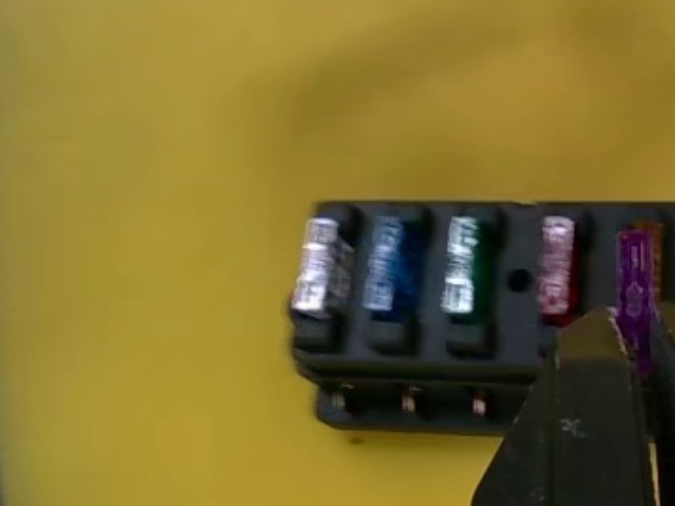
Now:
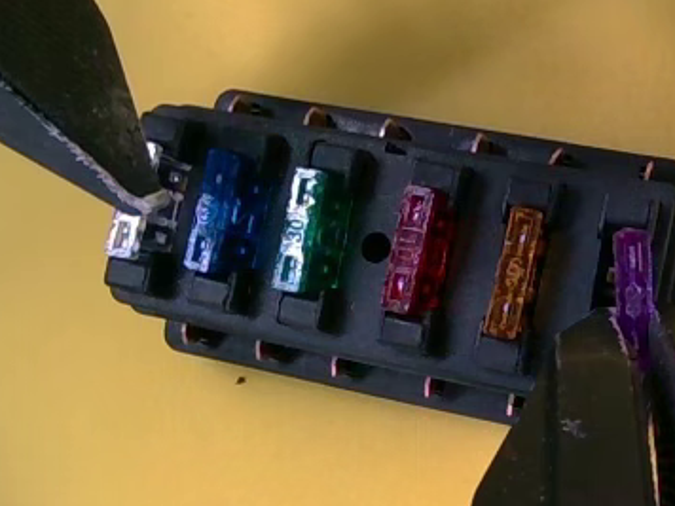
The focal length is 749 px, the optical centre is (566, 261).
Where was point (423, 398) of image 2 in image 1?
hidden
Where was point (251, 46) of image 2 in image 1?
[395, 167]
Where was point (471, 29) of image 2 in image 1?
[584, 170]
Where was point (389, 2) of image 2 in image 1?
[517, 144]
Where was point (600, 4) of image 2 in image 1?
out of view
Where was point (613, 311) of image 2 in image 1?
on the gripper
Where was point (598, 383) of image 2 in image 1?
on the gripper
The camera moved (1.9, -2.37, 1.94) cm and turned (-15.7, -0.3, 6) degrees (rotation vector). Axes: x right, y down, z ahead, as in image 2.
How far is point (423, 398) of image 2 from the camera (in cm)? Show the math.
Same point in image 1: hidden, so can't triangulate
Depth ≈ 12.6 cm
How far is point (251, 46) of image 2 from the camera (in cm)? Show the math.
Same point in image 1: (395, 167)
Lens distortion: small
Corrected for the turn = (395, 167) rotated by (15.7, 0.3, -6) degrees = (366, -34)
Shift in x = 366 - 251 = 115 px
Pixels from centre = 366 - 566 = -200 px
Depth = (focal length · move right - pixels from centre · move ahead) / shift = (749 · 1.9 - (-200) · 1.94) / 115 = (1423.1 - (-388)) / 115 = 1811.1 / 115 = 15.7 cm
